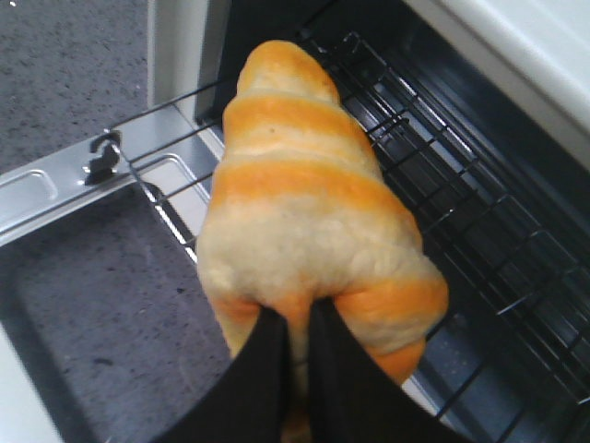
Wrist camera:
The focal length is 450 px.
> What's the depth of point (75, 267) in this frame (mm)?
Around 242 mm.
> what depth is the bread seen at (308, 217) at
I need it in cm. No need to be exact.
11 cm from the camera.
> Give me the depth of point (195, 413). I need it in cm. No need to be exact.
Point (195, 413) sits about 7 cm away.
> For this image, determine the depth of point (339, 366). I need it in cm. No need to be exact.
The camera is 8 cm from point (339, 366).
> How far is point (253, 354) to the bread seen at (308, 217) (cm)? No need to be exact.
~3 cm
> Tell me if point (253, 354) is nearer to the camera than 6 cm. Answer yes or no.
no
